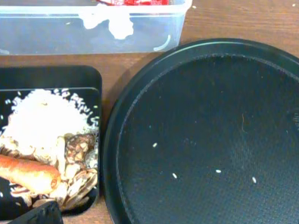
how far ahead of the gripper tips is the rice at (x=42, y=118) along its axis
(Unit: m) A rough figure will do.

0.22 m

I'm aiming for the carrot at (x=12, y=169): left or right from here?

Left

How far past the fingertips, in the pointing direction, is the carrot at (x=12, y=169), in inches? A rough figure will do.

6 in

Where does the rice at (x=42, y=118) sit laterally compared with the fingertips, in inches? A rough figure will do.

Left by 7 in

